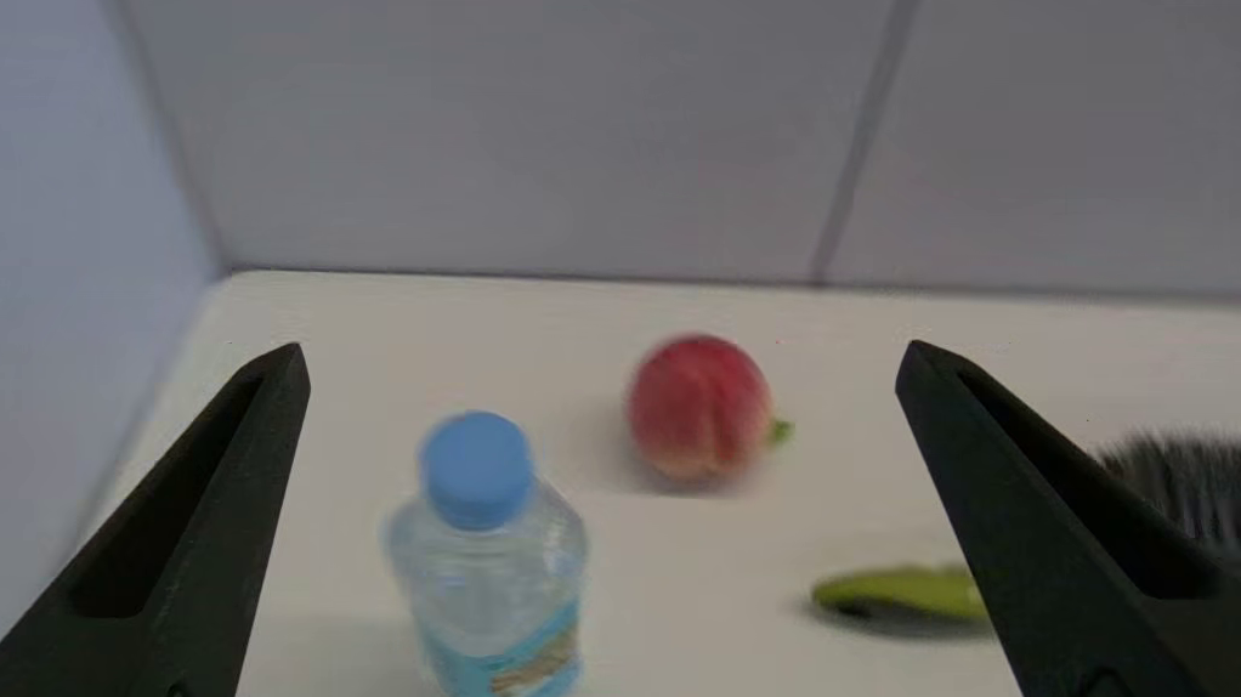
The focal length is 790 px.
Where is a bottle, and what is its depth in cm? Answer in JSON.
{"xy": [486, 539], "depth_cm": 24.2}
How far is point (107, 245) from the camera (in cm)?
41.7
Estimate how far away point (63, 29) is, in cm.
37.9
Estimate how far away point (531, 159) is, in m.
0.47
